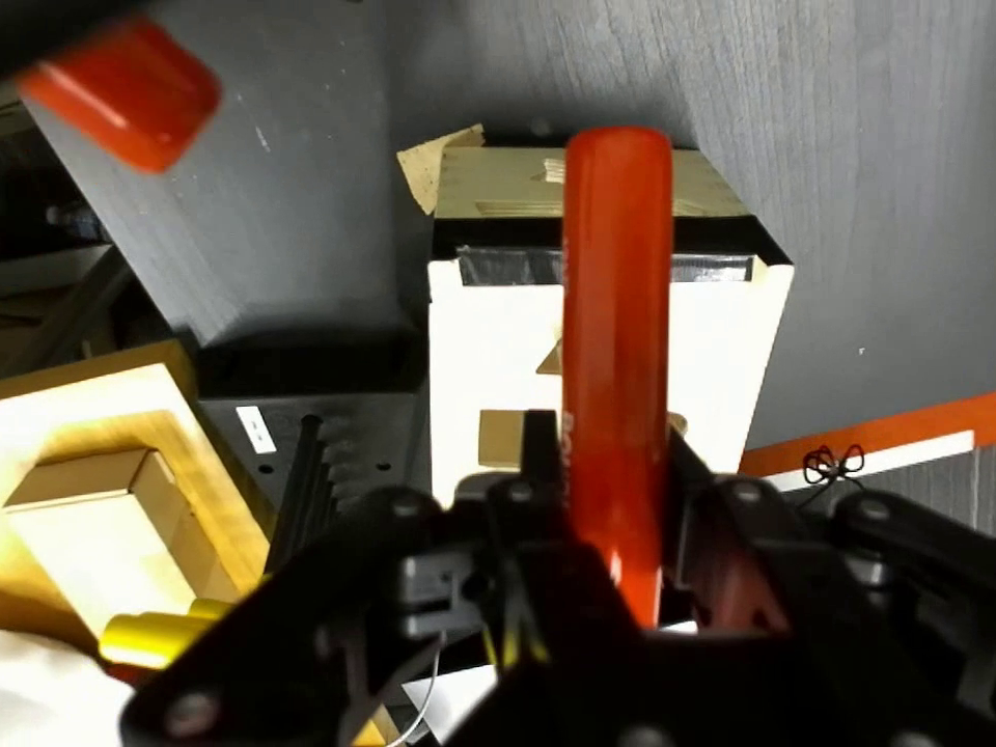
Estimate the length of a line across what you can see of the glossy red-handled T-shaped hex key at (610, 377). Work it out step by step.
True size ≈ 1.9 cm
Opposite edges: (562, 376), (666, 379)
Size in the image = √((666 − 562)² + (379 − 376)²) = 104 px
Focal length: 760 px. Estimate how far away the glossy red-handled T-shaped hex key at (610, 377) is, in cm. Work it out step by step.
Depth = focal length × true size ÷ size in the image = 760 × 1.9 ÷ 104 = 13.9 cm
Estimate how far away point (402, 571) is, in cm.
11.2
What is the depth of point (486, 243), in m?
0.308
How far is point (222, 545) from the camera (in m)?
0.556
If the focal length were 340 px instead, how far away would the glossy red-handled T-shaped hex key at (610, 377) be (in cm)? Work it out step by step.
Depth = focal length × true size ÷ size in the image = 340 × 1.9 ÷ 104 = 6.2 cm
